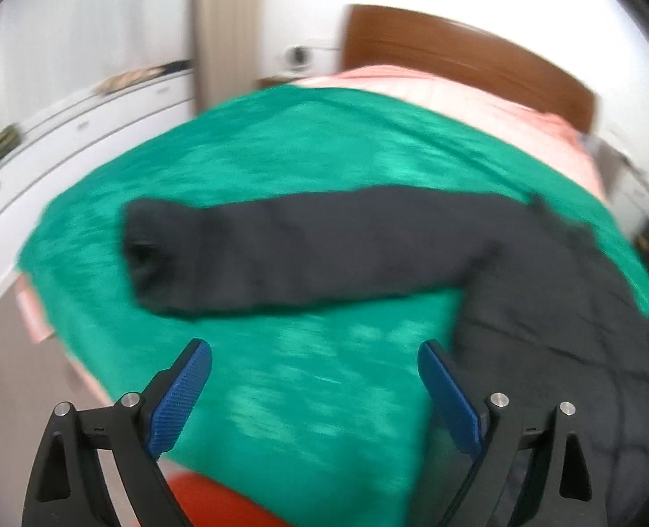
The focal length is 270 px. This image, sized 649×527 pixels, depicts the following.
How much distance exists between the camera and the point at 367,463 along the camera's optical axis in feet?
0.511

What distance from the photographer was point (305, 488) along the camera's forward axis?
5.50 inches

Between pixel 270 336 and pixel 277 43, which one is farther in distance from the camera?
pixel 277 43

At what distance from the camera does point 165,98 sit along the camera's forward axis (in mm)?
1306

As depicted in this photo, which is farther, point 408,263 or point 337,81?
point 337,81

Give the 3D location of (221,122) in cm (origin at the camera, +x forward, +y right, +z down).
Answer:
(60.0, -26.3, -36.6)

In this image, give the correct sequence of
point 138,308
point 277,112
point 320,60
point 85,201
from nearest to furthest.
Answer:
1. point 138,308
2. point 85,201
3. point 277,112
4. point 320,60

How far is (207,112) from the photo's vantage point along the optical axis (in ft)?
2.367

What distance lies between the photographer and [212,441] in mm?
154

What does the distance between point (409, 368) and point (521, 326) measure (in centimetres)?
12.6

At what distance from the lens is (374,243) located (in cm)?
27.1

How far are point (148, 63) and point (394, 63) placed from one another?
1.659 metres

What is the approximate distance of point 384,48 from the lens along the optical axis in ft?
4.343

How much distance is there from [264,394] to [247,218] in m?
0.176

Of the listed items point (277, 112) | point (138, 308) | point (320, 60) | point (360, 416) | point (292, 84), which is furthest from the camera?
point (320, 60)

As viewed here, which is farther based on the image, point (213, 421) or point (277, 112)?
point (277, 112)

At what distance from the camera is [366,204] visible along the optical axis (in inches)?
12.37

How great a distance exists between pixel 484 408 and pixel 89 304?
0.329 metres

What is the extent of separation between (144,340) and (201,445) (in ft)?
0.350

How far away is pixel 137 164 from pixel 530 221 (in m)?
0.737

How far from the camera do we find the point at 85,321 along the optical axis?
19.3cm

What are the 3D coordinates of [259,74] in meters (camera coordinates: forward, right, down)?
(1.822, -0.519, -1.574)

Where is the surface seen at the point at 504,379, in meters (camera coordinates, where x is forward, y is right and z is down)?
(0.174, 0.150, 0.096)
